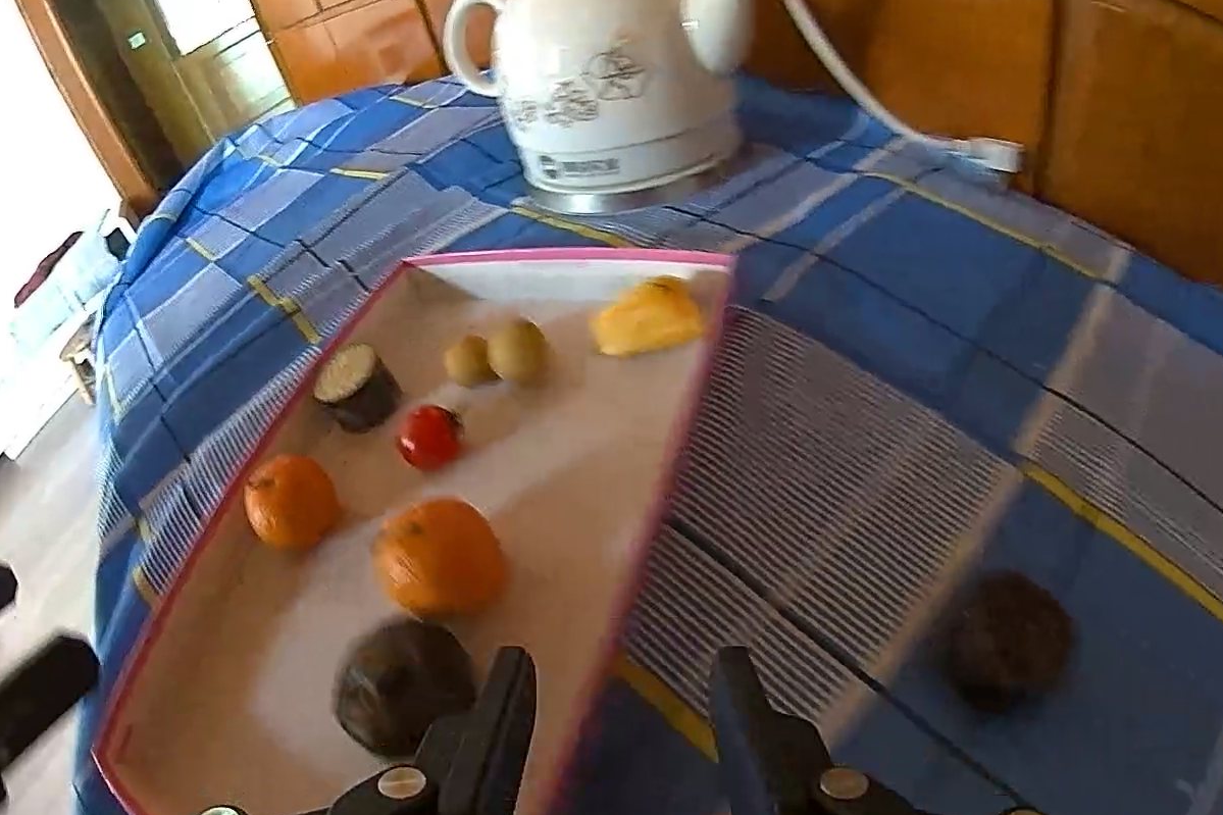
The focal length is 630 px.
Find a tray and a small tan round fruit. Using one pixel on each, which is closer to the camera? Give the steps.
Tray: at (223, 702), depth ≈ 21.1 cm
Small tan round fruit: at (518, 352), depth ≈ 26.8 cm
Compare the depths: 21.1 < 26.8
Answer: tray
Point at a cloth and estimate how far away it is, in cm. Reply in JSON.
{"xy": [954, 385], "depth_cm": 23.5}
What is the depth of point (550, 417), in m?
0.26
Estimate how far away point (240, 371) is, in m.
0.34
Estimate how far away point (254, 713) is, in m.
0.21
